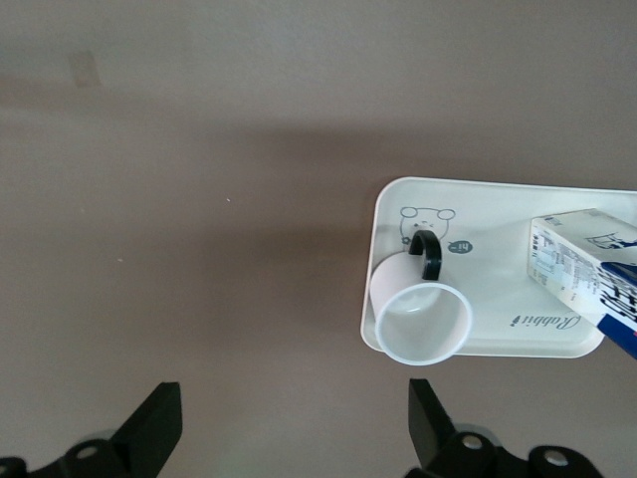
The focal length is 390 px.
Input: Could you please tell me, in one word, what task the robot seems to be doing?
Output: Tidying
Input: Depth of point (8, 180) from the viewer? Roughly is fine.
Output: 39 centimetres
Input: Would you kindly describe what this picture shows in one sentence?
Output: Two black gripper fingers are above a plain brownish-grey surface, where a white mug with a black handle and a white and blue box rest on a white tray with a cartoon bear drawing.
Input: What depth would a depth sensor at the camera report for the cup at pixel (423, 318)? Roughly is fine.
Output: 46 centimetres
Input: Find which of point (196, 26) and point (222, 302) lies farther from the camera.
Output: point (222, 302)
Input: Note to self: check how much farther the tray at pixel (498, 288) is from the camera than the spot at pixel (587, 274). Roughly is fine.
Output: 10 centimetres
